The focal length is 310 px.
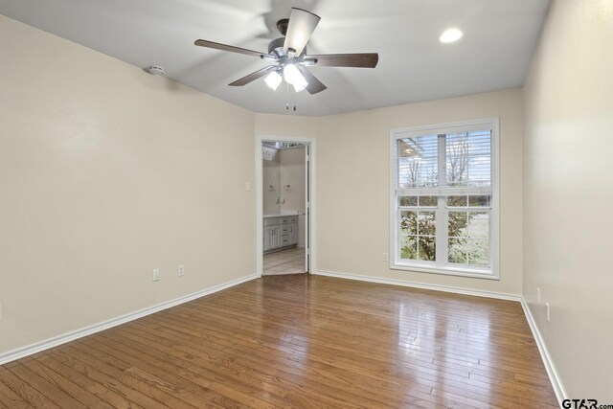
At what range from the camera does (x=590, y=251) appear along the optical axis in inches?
54.3

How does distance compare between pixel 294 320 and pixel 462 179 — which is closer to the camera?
pixel 294 320

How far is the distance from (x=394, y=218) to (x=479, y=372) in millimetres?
2443

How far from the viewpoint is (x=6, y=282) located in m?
2.27

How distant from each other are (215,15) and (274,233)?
202 inches

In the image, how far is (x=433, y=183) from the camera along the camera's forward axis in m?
4.19

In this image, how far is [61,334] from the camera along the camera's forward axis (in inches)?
101

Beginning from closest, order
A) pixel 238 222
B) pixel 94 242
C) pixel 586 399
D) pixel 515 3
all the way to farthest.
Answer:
pixel 586 399, pixel 515 3, pixel 94 242, pixel 238 222

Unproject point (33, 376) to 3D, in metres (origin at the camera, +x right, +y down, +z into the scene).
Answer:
(-1.86, 1.17, 2.09)

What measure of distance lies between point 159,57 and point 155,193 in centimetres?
135

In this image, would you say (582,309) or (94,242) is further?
(94,242)

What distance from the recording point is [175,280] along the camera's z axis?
3.57 meters

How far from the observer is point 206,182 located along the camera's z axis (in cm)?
393

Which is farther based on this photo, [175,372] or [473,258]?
[473,258]

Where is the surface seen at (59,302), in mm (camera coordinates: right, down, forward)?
(-2059, 816, 2564)

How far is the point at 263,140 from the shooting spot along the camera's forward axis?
15.8 feet

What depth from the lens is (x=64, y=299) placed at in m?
2.59

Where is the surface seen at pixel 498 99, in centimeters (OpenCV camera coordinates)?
(232, -127, 371)

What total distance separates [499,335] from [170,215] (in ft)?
11.4

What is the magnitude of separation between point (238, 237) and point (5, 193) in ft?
8.42

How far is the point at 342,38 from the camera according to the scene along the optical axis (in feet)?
8.36

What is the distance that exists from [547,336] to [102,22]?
4.05 metres

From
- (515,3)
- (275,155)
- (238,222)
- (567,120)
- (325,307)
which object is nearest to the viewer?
(567,120)
